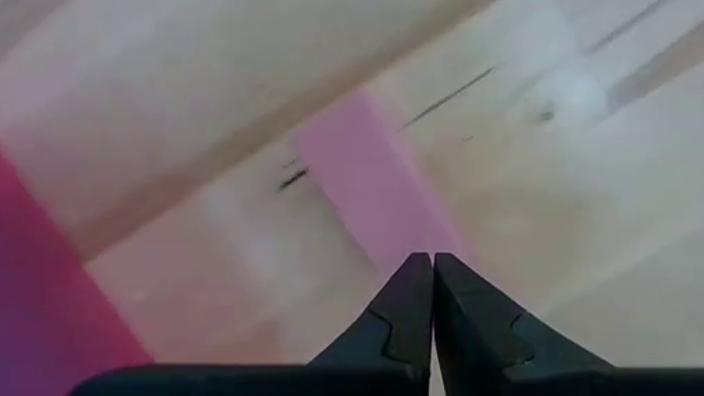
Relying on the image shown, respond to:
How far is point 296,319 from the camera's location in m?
0.142

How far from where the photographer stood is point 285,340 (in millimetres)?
144

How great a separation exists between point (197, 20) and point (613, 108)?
0.381 ft

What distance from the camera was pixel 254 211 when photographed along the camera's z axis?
0.136 m

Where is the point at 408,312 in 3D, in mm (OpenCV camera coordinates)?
(9, 18, 72)

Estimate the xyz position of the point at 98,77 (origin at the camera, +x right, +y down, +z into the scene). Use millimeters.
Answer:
(-70, -33, 131)

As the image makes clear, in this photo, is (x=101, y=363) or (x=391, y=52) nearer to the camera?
(x=391, y=52)

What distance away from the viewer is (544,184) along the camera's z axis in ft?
0.411

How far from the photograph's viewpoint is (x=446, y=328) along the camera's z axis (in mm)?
83

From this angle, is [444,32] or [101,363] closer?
[444,32]

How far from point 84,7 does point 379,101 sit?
0.083 metres

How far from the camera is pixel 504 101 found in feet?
0.398

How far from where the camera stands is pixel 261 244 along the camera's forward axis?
13.8 centimetres

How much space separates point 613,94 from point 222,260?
12.2cm

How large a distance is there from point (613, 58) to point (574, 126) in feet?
0.068

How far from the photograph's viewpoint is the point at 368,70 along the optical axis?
12.3cm

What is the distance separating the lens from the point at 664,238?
125mm

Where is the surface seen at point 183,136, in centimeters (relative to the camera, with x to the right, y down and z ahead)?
(-4.7, -1.7, 13.3)
